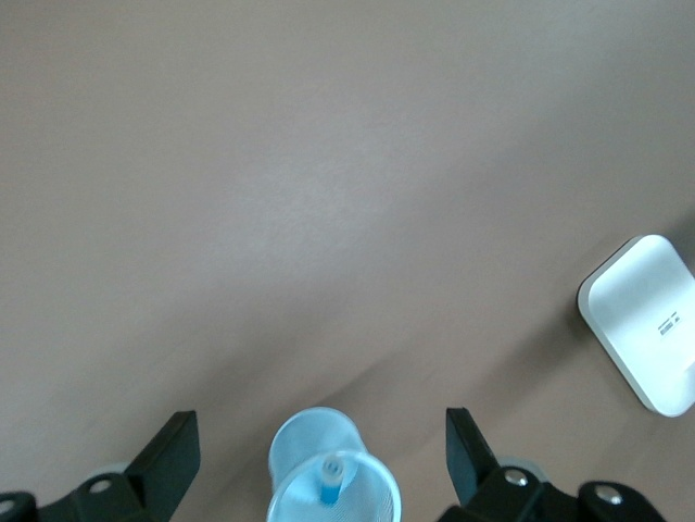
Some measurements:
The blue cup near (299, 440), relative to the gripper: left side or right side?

left

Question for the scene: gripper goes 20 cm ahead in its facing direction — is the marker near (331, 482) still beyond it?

no

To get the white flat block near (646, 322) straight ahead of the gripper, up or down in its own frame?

down

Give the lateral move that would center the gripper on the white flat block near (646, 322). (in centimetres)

right: 30.8 cm

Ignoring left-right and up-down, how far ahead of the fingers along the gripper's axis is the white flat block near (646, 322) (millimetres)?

around 245 mm

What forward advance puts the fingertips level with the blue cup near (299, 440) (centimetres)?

around 15.4 cm

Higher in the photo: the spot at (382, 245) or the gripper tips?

the spot at (382, 245)

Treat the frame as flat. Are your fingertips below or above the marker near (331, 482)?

above

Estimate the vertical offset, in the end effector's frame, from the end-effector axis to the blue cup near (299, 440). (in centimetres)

down: 9.8 cm

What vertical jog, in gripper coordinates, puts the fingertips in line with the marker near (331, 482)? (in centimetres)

down: 9.8 cm

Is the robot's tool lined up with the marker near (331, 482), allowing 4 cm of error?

no

